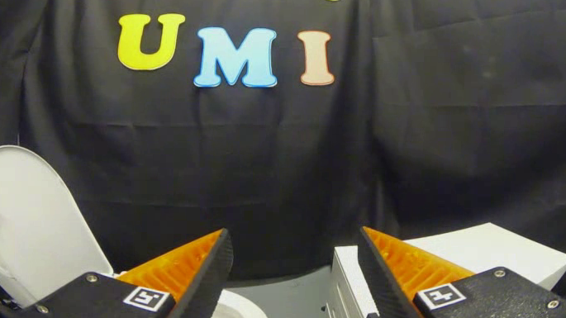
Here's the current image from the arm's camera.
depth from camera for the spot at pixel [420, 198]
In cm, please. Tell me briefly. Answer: 98.1 centimetres.
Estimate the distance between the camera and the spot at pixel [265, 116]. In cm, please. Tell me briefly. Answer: Estimated at 117.0 centimetres.
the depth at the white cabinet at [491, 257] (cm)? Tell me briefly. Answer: Estimated at 43.7 centimetres.
